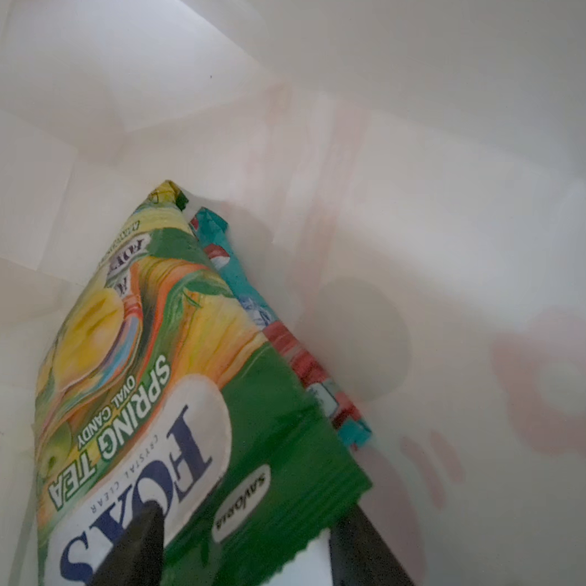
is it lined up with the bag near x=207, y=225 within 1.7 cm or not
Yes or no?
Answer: no
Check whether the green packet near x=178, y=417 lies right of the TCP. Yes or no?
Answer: no
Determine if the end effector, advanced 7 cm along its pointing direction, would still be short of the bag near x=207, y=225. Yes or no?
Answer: yes
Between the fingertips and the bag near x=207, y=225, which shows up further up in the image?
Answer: The bag near x=207, y=225 is further up in the image.
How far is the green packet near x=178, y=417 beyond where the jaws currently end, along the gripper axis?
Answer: Estimated 27 mm.
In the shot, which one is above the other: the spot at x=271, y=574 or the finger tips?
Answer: In the shot, the finger tips are above the spot at x=271, y=574.
